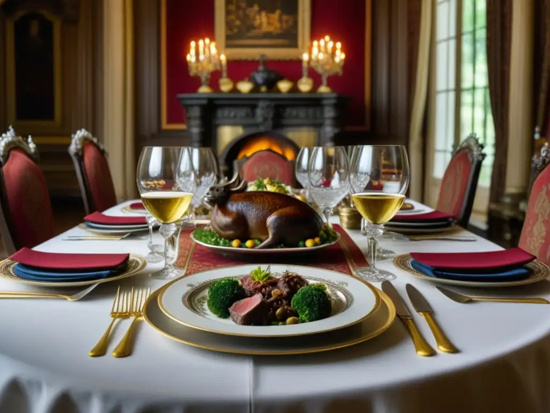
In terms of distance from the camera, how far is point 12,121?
17.4 ft

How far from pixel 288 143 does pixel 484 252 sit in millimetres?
3512

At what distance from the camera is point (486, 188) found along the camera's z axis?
12.6 feet

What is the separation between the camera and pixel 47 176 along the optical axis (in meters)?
5.21

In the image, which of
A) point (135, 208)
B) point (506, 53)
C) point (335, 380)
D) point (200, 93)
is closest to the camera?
point (335, 380)

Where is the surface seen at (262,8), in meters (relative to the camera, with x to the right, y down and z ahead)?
(-0.11, -1.70, 4.60)

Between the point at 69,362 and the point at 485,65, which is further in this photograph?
the point at 485,65

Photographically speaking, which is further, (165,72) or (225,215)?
(165,72)

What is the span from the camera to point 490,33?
3.40 meters

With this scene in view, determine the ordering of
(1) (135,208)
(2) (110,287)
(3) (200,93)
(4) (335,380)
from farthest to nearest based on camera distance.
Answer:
(3) (200,93) → (1) (135,208) → (2) (110,287) → (4) (335,380)

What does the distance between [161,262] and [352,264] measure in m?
0.37

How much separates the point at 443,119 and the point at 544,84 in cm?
152

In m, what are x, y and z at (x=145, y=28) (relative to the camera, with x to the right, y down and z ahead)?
(-1.14, -1.57, 4.70)

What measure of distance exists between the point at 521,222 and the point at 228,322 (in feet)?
9.26

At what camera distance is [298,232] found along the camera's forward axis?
1049 mm

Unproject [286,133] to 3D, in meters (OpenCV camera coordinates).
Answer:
(0.09, -0.60, 4.40)

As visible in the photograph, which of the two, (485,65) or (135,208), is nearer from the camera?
(135,208)

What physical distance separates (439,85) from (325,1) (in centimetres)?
122

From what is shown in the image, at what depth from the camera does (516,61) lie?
3082 millimetres

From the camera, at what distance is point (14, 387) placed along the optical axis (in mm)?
537

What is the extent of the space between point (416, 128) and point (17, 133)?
380 centimetres

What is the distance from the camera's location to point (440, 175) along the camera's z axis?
454 centimetres

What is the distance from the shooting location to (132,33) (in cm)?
471
